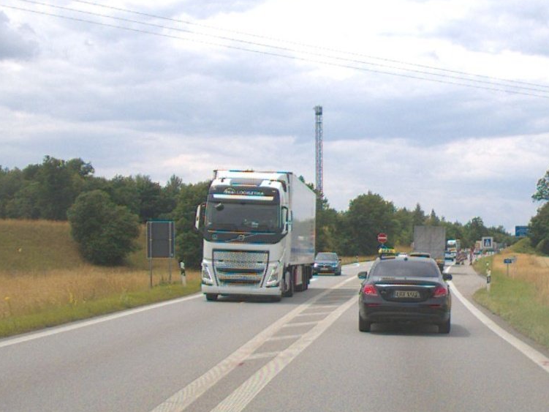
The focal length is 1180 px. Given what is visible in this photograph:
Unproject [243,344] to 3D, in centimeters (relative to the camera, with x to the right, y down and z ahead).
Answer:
(-51, 215, 1937)

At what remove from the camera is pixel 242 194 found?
124 ft

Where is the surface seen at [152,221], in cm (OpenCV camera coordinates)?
(-552, 68, 5506)

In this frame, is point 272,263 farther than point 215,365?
Yes

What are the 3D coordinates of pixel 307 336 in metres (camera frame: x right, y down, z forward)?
(0.59, 2.23, 21.26)

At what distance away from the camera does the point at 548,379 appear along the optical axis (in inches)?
555

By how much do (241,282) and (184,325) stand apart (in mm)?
13094

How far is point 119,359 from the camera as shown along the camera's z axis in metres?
16.7

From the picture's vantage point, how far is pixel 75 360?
16.6 m

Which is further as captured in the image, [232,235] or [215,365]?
[232,235]

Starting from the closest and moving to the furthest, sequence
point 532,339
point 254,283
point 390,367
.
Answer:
1. point 390,367
2. point 532,339
3. point 254,283

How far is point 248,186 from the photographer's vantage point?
38030 mm

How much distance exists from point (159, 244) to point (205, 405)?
4352cm

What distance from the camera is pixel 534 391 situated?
12.8 metres

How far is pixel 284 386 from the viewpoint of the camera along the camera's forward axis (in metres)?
13.4

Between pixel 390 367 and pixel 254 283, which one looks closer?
pixel 390 367

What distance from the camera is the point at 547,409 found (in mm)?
11302

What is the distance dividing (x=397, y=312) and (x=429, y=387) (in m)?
8.71

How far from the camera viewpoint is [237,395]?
41.0 feet

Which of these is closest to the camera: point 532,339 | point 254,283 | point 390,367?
point 390,367

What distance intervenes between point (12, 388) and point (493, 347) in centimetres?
861

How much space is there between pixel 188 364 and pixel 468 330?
8.99 metres

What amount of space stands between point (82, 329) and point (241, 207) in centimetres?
1696
